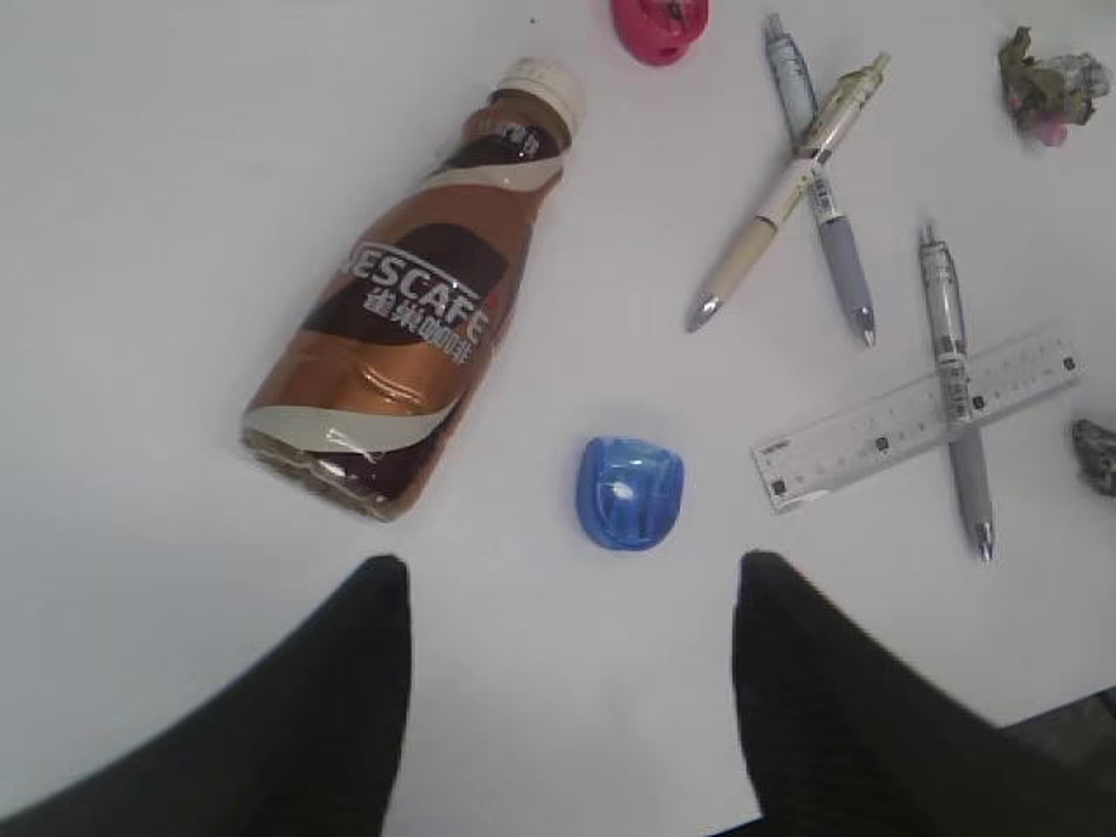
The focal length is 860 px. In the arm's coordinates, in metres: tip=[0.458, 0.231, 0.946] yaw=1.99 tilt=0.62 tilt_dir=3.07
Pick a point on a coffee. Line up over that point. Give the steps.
Coffee: pixel (419, 332)
Spot straight below the gripper: (393, 566)
Error right in the picture ≈ -0.003 m
Error up in the picture ≈ 0.069 m
Picture right, in the arm's axes = (cos(yaw), sin(yaw)) = (cos(1.99), sin(1.99)) = (-0.407, 0.913)
Picture up, in the arm's axes = (-sin(yaw), cos(yaw)) = (-0.913, -0.407)
Move = error right × picture right + error up × picture up = -0.003 × (-0.407, 0.913) + 0.069 × (-0.913, -0.407) = (-0.062, -0.031) m
New position = tip + move = (0.458, 0.231) + (-0.062, -0.031) = (0.396, 0.200) m
Length of the move = √((-0.062)² + (-0.031)²) = 0.069 m
Lined up before moving (within 0.02 m)? 0.069 ≥ 0.02, so no
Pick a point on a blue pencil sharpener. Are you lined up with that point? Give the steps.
Blue pencil sharpener: pixel (632, 494)
Spot straight below the gripper: (393, 566)
Error right in the picture ≈ 0.080 m
Error up in the picture ≈ 0.026 m
Picture right, in the arm's axes = (cos(yaw), sin(yaw)) = (cos(1.99), sin(1.99)) = (-0.407, 0.913)
Picture up, in the arm's axes = (-sin(yaw), cos(yaw)) = (-0.913, -0.407)
Move = error right × picture right + error up × picture up = 0.080 × (-0.407, 0.913) + 0.026 × (-0.913, -0.407) = (-0.056, 0.062) m
New position = tip + move = (0.458, 0.231) + (-0.056, 0.062) = (0.402, 0.293) m
Length of the move = √((-0.056)² + 0.062²) = 0.084 m
Lined up (within 0.02 m)? 0.084 ≥ 0.02, so no
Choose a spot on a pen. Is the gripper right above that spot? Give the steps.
Pen: pixel (951, 375)
Spot straight below the gripper: (393, 566)
Error right in the picture ≈ 0.235 m
Error up in the picture ≈ 0.082 m
Picture right, in the arm's axes = (cos(yaw), sin(yaw)) = (cos(1.99), sin(1.99)) = (-0.407, 0.913)
Picture up, in the arm's axes = (-sin(yaw), cos(yaw)) = (-0.913, -0.407)
Move = error right × picture right + error up × picture up = 0.235 × (-0.407, 0.913) + 0.082 × (-0.913, -0.407) = (-0.171, 0.181) m
New position = tip + move = (0.458, 0.231) + (-0.171, 0.181) = (0.287, 0.412) m
Length of the move = √((-0.171)² + 0.181²) = 0.249 m
Lined up (within 0.02 m)? 0.249 ≥ 0.02, so no
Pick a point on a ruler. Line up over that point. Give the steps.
Ruler: pixel (874, 428)
Spot straight below the gripper: (393, 566)
Error right in the picture ≈ 0.198 m
Error up in the picture ≈ 0.058 m
Picture right, in the arm's axes = (cos(yaw), sin(yaw)) = (cos(1.99), sin(1.99)) = (-0.407, 0.913)
Picture up, in the arm's axes = (-sin(yaw), cos(yaw)) = (-0.913, -0.407)
Move = error right × picture right + error up × picture up = 0.198 × (-0.407, 0.913) + 0.058 × (-0.913, -0.407) = (-0.134, 0.157) m
New position = tip + move = (0.458, 0.231) + (-0.134, 0.157) = (0.324, 0.388) m
Length of the move = √((-0.134)² + 0.157²) = 0.206 m
Lined up before moving (within 0.02 m)? 0.206 ≥ 0.02, so no
